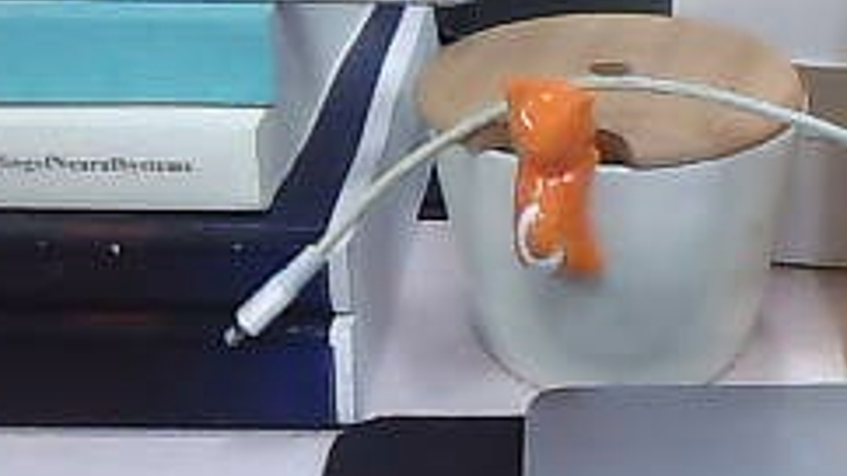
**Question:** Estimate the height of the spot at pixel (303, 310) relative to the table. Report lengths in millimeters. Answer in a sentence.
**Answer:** Its height is 32 millimeters.

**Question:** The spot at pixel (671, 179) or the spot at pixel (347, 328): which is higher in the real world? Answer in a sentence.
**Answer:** It's the spot at pixel (671, 179).

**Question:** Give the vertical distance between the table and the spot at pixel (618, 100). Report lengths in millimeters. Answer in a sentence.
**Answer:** Its height is 83 millimeters.

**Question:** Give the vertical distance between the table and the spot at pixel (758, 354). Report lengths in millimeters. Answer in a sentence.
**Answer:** It's 0 millimeters up.

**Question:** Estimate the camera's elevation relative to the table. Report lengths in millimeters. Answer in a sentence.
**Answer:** It's 222 millimeters up.

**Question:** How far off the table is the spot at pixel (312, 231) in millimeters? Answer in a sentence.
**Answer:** Its height is 46 millimeters.

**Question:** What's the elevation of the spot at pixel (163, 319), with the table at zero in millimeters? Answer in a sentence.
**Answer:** It's 30 millimeters up.

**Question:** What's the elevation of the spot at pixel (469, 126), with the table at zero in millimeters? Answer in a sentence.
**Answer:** It's 80 millimeters up.

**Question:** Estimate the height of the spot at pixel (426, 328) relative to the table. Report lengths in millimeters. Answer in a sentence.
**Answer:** Its height is 0 millimeters.

